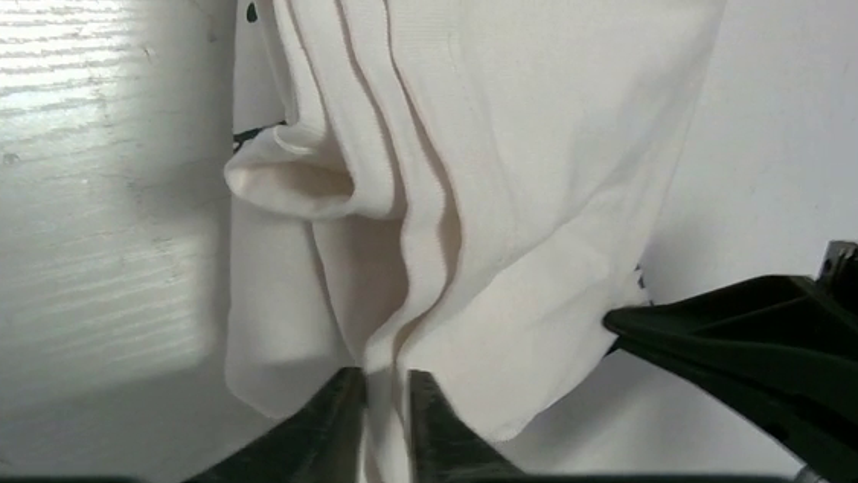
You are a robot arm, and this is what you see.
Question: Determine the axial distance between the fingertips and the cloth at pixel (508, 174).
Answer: Approx. 3.7 centimeters.

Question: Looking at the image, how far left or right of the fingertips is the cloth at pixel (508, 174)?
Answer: Right by 3.0 centimeters.

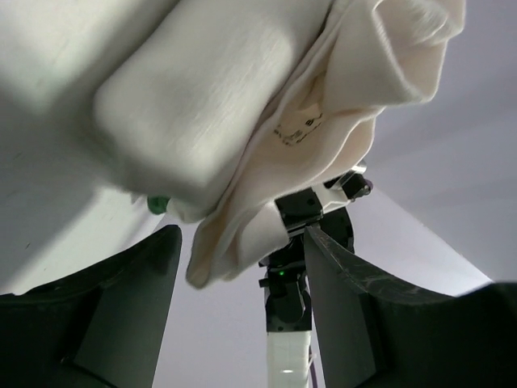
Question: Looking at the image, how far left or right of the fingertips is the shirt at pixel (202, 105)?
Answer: Left by 0.6 centimeters.

